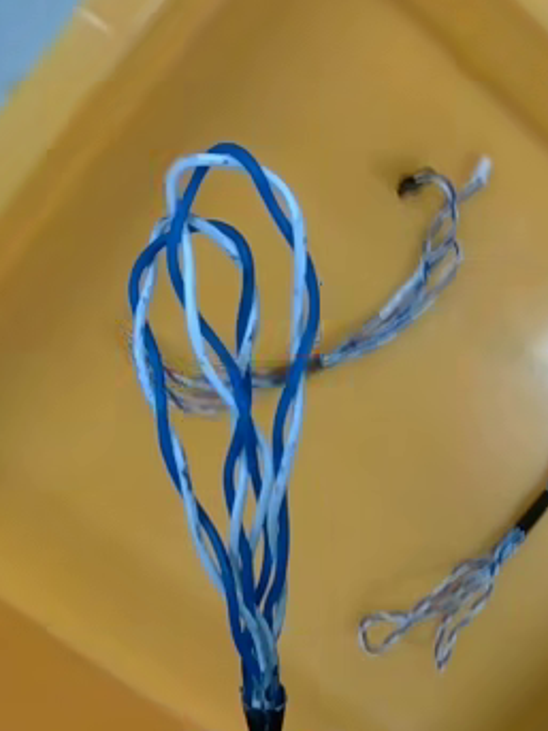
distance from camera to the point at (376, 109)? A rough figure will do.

29 cm

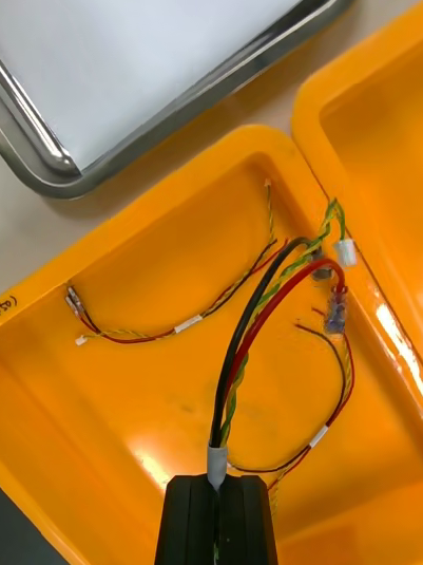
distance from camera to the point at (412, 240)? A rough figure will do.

30 cm

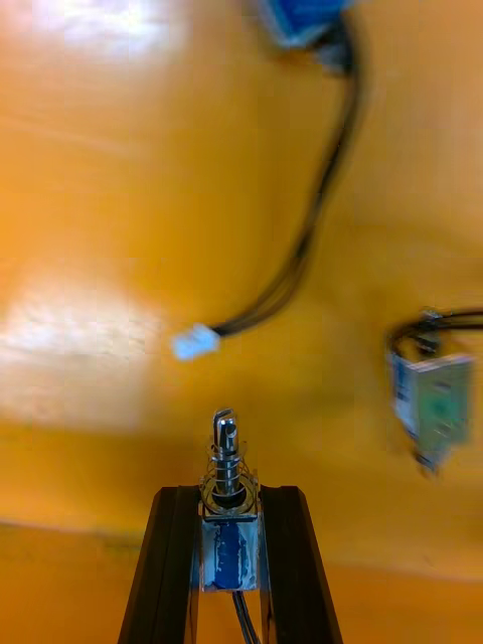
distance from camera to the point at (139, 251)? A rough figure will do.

9 cm

